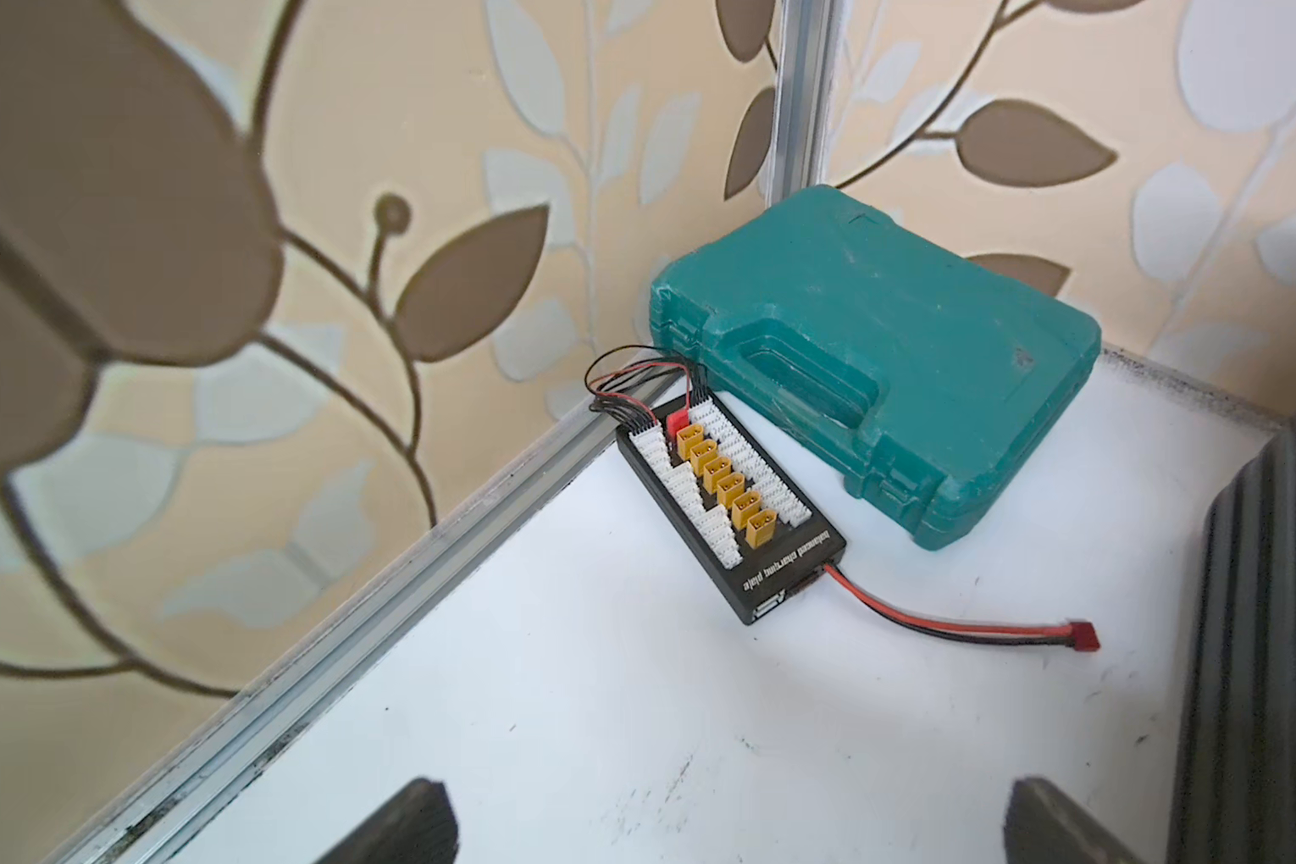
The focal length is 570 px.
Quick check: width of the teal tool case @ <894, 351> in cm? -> About 23.3 cm.
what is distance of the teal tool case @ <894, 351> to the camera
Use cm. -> About 33.3 cm.
